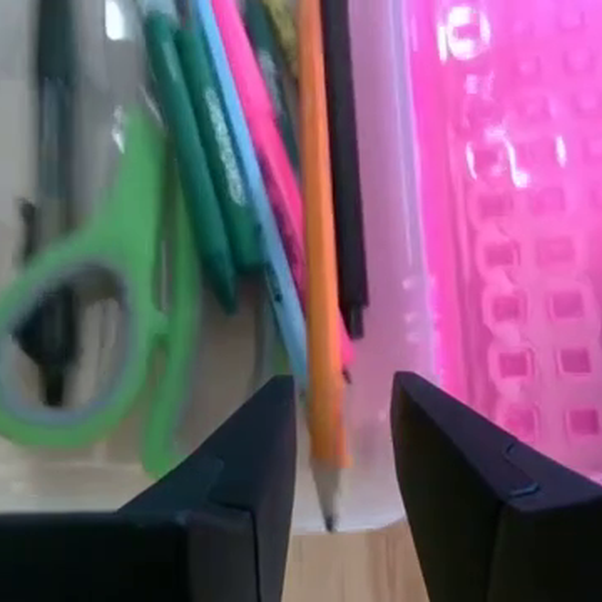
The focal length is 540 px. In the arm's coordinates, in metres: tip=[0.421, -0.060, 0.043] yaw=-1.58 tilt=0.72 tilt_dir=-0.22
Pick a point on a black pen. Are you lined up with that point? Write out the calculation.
Black pen: at (348, 310)
Going straight down, the gripper lands at: (302, 419)
Error right in the picture ~ 0.009 m
Error up in the picture ~ 0.026 m
Picture right, in the arm's axes = (cos(yaw), sin(yaw)) = (cos(-1.58), sin(-1.58)) = (-0.009, -1.000)
Picture up, in the arm's axes = (-sin(yaw), cos(yaw)) = (1.000, -0.009)
Move = error right * picture right + error up * picture up = 0.009 * (-0.009, -1.000) + 0.026 * (1.000, -0.009) = (0.026, -0.009) m
Target = tip + move = (0.421, -0.060) + (0.026, -0.009) = (0.447, -0.069) m
Distance to move = sqrt(0.026**2 + (-0.009)**2) = 0.028 m
Lined up (within 0.02 m)? 0.028 >= 0.02, so no
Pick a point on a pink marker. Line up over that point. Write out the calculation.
Pink marker: at (281, 183)
Going straight down, the gripper lands at: (302, 419)
Error right in the picture ~ -0.010 m
Error up in the picture ~ 0.059 m
Picture right, in the arm's axes = (cos(yaw), sin(yaw)) = (cos(-1.58), sin(-1.58)) = (-0.009, -1.000)
Picture up, in the arm's axes = (-sin(yaw), cos(yaw)) = (1.000, -0.009)
Move = error right * picture right + error up * picture up = -0.010 * (-0.009, -1.000) + 0.059 * (1.000, -0.009) = (0.059, 0.009) m
Target = tip + move = (0.421, -0.060) + (0.059, 0.009) = (0.480, -0.051) m
Distance to move = sqrt(0.059**2 + 0.009**2) = 0.060 m
Lined up before the move (within 0.02 m)? 0.060 >= 0.02, so no
